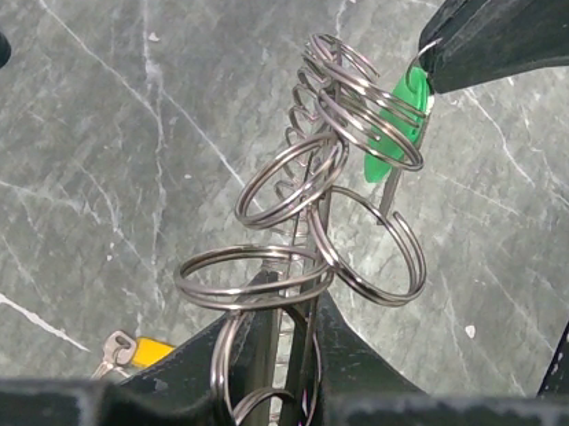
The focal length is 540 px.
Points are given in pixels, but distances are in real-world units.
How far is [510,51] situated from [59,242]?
1.334 feet

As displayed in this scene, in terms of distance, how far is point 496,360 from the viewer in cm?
43.7

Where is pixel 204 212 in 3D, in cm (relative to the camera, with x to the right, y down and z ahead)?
(-6.8, 0.0, 46.2)

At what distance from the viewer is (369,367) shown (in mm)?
84

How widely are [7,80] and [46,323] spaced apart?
0.720 ft

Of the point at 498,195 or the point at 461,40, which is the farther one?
the point at 498,195

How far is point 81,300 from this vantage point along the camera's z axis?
0.437m

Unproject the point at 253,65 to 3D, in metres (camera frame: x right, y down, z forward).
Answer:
(-0.028, -0.137, 0.505)

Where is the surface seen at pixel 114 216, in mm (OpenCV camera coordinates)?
(-141, 3, 458)

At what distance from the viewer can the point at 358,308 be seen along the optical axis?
0.444 meters

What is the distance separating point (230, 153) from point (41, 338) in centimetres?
21.3

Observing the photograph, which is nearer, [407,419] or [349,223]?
[407,419]

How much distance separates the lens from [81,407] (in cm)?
3.7

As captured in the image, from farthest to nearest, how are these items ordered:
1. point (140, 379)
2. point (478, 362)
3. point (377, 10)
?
point (377, 10)
point (478, 362)
point (140, 379)

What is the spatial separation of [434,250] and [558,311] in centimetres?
12.0

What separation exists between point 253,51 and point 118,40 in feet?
0.405

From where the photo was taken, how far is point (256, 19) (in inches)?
20.43

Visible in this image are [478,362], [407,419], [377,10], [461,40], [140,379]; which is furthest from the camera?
[377,10]

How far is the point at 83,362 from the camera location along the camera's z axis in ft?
1.388

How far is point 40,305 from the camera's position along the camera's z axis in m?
0.434

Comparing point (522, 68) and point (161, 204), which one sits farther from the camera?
point (161, 204)

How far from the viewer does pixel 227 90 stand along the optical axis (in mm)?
496

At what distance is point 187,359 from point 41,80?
1.541 feet
